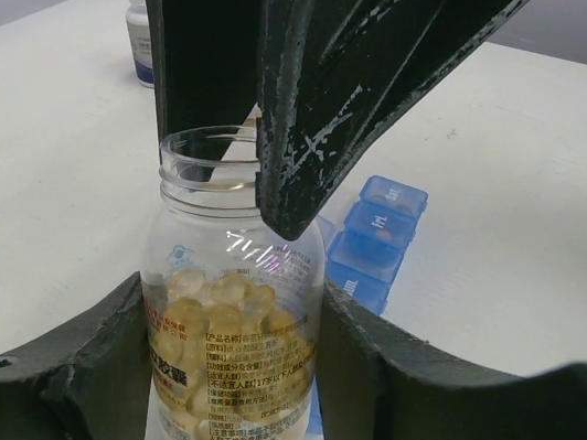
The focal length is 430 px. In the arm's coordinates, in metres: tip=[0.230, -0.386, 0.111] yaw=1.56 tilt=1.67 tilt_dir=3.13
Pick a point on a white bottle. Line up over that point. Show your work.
White bottle: at (138, 22)
Spot straight below the gripper: (235, 283)
Gap right in the picture ≈ -0.088 m
Gap up in the picture ≈ 0.304 m
Picture right, in the arm's axes = (cos(yaw), sin(yaw)) = (cos(1.56), sin(1.56)) = (0.011, 1.000)
Picture up, in the arm's axes = (-sin(yaw), cos(yaw)) = (-1.000, 0.011)
Move = gap right · picture right + gap up · picture up = -0.088 · (0.011, 1.000) + 0.304 · (-1.000, 0.011) = (-0.305, -0.085) m
Target = tip + move = (0.230, -0.386) + (-0.305, -0.085) = (-0.075, -0.471) m
Distance to move = √((-0.305)² + (-0.085)²) = 0.317 m
Lined up to begin with (within 0.02 m)? 0.317 ≥ 0.02, so no
